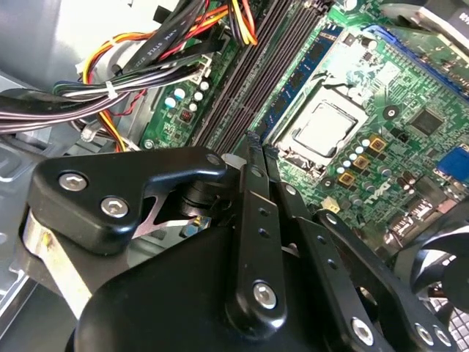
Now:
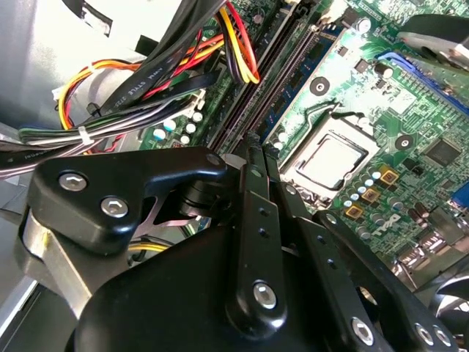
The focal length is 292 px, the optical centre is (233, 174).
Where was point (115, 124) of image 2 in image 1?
[136, 80]
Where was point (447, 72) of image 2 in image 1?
[418, 35]
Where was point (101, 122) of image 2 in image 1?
[124, 78]
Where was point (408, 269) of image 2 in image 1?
[398, 236]
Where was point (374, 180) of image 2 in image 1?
[364, 148]
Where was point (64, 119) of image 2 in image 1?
hidden
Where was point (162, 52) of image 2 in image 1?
[176, 15]
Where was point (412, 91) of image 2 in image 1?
[396, 63]
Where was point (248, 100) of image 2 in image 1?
[249, 72]
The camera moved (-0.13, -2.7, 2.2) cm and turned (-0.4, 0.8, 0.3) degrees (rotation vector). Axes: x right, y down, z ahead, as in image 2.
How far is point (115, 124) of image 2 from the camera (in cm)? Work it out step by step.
In image 1: (136, 80)
Lens distortion: small
Corrected for the turn = (136, 80) rotated by (0.4, -0.8, -0.3) degrees = (131, 78)
Parallax in y = 78 - 124 = -46 px
Pixels from centre = 78 - 174 = -96 px
Depth = (focal length × move down - pixels from centre × move ahead) / parallax = (292 × (-2.7) - (-96) × 2.2) / (-46) = (-788.4 - (-211.2)) / (-46) = -577.2 / (-46) = 12.5 cm
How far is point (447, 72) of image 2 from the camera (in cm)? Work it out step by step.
In image 1: (418, 35)
Lens distortion: small
Corrected for the turn = (418, 35) rotated by (0.4, -0.8, -0.3) degrees = (412, 33)
Parallax in y = 33 - 72 = -39 px
Pixels from centre = 33 - 174 = -141 px
Depth = (focal length × move down - pixels from centre × move ahead) / parallax = (292 × (-2.7) - (-141) × 2.2) / (-39) = (-788.4 - (-310.2)) / (-39) = -478.2 / (-39) = 12.3 cm
